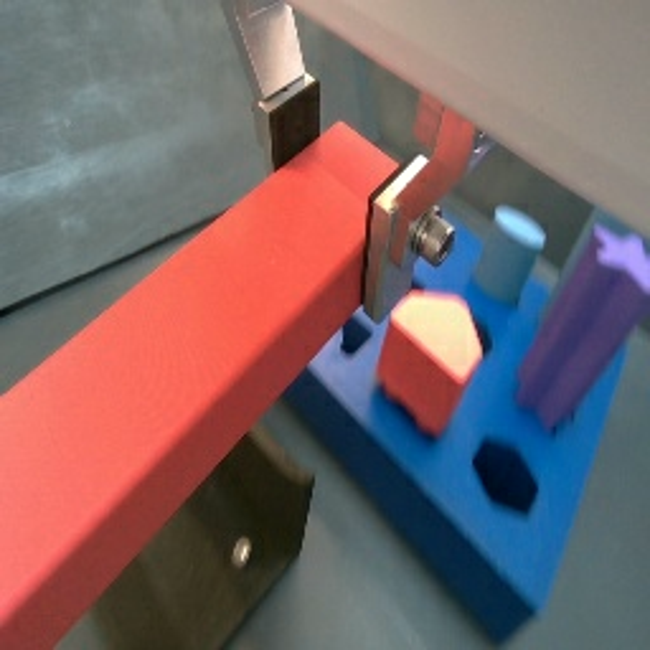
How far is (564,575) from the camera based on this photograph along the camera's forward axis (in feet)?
0.900

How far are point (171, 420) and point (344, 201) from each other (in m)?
0.071

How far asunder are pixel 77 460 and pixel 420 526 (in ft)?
0.713

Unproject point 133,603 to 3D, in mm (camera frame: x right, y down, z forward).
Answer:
(-99, 112, 210)

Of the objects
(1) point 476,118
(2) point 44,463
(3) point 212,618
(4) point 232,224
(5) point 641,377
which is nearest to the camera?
(1) point 476,118

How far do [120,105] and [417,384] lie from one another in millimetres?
352

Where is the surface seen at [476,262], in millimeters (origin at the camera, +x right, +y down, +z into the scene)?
(154, -45, 384)

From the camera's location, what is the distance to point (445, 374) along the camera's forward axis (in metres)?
0.229

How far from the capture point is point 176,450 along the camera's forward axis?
3.79 inches

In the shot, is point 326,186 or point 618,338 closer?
point 326,186

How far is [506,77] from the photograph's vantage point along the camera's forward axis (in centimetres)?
6.3

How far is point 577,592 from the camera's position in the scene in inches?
10.58

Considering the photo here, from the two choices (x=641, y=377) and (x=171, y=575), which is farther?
(x=641, y=377)

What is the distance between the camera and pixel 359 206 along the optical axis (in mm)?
125

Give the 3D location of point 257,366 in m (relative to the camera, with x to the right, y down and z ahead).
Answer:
(-0.016, 0.008, 0.106)

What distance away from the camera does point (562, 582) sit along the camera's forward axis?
272mm

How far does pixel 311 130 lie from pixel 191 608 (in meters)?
0.206

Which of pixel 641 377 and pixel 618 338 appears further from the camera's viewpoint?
pixel 641 377

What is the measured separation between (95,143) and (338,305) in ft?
1.163

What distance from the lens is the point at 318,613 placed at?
24.0 centimetres

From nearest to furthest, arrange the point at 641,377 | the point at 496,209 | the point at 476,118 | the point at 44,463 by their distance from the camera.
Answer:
the point at 476,118 < the point at 44,463 < the point at 641,377 < the point at 496,209

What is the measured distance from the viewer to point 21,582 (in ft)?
0.265
